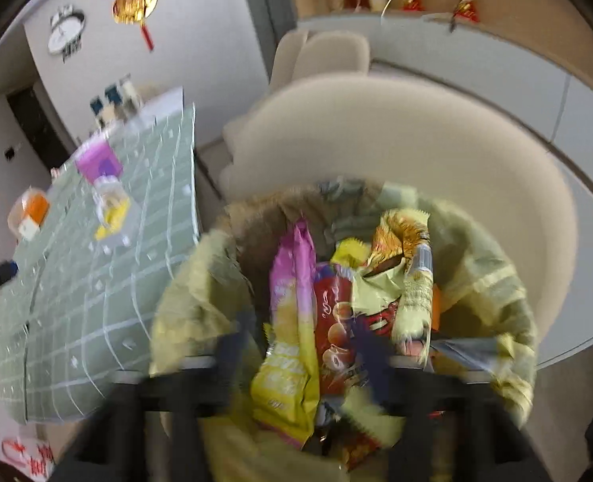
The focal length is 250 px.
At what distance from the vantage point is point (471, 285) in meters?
0.137

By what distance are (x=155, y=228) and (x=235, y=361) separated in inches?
10.04

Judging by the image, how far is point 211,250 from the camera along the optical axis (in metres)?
0.138

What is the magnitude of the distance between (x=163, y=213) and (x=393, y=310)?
0.948 ft

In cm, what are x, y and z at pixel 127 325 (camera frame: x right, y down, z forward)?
(-17.7, 8.5, 20.0)

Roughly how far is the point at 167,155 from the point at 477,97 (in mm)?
707

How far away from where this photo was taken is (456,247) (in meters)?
0.159

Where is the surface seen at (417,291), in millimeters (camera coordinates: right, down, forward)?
(64, 26, 117)

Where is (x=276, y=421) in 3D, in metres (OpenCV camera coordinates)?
(-0.010, 0.085, 0.093)

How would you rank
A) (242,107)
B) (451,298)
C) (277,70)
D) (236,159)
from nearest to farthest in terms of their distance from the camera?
(451,298) < (236,159) < (277,70) < (242,107)

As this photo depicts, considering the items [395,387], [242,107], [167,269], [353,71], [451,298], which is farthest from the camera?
[242,107]

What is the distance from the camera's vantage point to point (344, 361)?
0.112 m

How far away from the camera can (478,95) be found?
1.289ft

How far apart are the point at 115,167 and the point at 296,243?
1.653 ft

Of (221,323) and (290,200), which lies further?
(290,200)

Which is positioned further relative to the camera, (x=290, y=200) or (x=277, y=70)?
(x=277, y=70)

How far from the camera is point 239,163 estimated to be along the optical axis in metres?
0.256

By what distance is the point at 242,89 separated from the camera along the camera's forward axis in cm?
183.2

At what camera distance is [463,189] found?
0.152 m

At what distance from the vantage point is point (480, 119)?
0.420 feet

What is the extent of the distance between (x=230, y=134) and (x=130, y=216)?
1.022 m

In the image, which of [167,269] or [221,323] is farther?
[167,269]

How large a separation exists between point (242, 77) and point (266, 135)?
2058 millimetres
